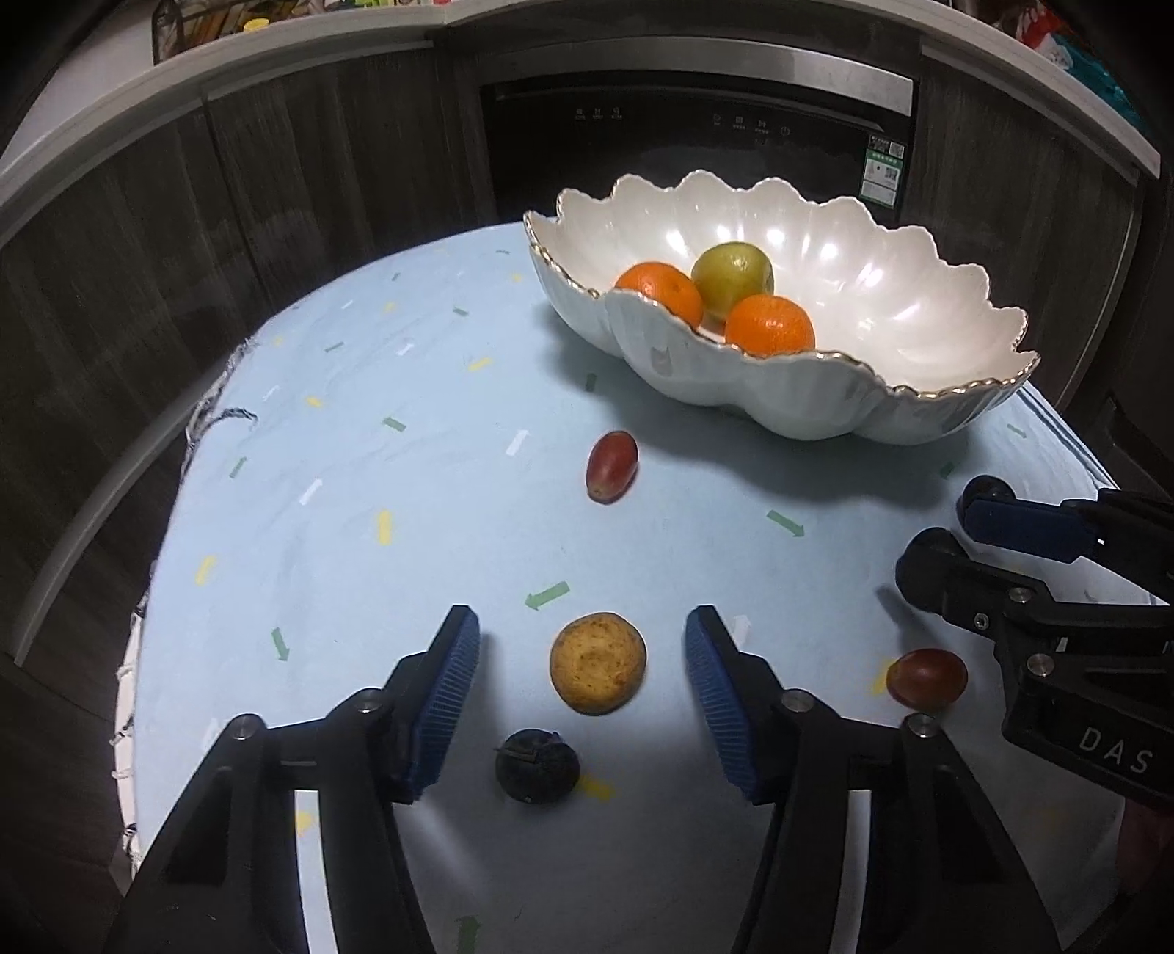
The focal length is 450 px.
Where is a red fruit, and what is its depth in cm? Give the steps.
Pixel: (613, 459)
Edge pixels: (603, 502), (621, 430)
Size in the image = √((621 - 603)² + (502 - 430)²) = 74 px
Physical size ≈ 2.9 cm
Distance from the camera = focal length × physical size / size in the image = 450 × 2.9 / 74 = 17.6 cm
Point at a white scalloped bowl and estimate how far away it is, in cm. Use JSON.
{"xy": [915, 346], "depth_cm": 20.5}
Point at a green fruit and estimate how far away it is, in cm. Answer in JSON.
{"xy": [731, 273], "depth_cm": 19.5}
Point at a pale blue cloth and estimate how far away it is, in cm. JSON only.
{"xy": [450, 343], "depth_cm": 24.4}
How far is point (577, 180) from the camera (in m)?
0.522
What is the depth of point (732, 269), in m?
0.195
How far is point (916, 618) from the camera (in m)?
0.121
